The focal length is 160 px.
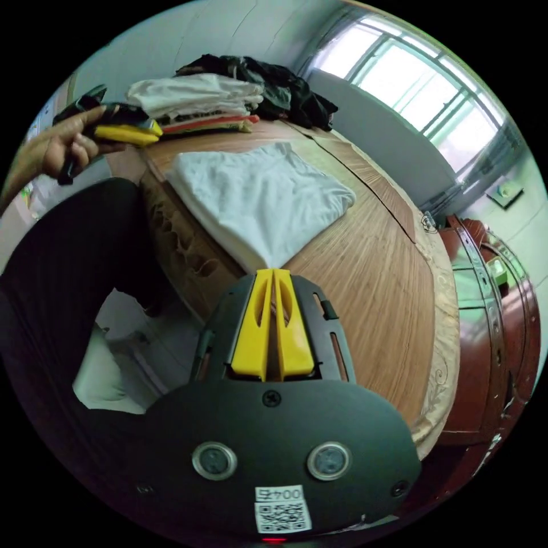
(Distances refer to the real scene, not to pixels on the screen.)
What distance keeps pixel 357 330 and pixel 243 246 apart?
277 mm

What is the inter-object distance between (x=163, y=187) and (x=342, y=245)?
0.444 meters

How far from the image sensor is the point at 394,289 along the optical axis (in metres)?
0.418

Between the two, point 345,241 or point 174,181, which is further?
point 345,241

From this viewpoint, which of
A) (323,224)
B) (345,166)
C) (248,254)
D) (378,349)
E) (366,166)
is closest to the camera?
(248,254)

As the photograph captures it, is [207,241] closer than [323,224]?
Yes

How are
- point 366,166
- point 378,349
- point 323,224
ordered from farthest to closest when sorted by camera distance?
point 366,166 > point 323,224 > point 378,349

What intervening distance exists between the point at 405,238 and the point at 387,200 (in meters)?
0.286

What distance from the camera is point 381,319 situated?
1.111 ft

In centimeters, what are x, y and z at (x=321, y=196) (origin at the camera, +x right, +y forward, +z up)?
(13.4, 42.8, 24.0)

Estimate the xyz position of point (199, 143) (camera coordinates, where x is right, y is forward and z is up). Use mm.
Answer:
(-234, 351, 407)

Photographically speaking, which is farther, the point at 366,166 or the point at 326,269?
the point at 366,166

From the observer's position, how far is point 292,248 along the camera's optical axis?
301 mm

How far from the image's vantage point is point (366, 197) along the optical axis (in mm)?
618

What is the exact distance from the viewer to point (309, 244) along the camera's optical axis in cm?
33.4

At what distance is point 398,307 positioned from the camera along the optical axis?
392 mm

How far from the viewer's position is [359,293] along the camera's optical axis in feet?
1.109

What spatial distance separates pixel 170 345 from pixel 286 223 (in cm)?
79.8

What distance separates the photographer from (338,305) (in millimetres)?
299

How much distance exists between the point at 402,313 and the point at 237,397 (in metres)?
0.542

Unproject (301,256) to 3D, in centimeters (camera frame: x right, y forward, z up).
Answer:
(5.1, 31.2, 4.1)

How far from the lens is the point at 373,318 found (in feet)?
1.079

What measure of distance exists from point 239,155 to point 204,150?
0.107 m
